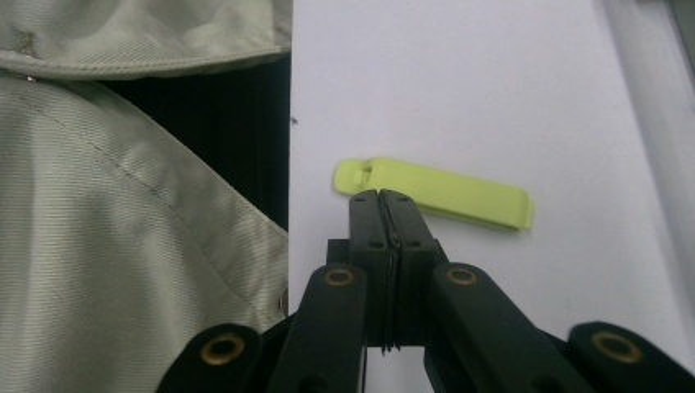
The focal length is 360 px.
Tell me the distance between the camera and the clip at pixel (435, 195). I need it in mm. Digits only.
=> 120
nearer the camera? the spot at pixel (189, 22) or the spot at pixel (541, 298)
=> spot at pixel (541, 298)
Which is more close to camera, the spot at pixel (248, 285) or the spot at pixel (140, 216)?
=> spot at pixel (140, 216)
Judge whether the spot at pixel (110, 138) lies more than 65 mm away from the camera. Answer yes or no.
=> Yes.
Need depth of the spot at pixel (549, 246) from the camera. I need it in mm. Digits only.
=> 120
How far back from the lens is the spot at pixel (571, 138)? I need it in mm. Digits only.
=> 129
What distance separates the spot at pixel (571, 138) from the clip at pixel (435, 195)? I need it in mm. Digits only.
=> 56
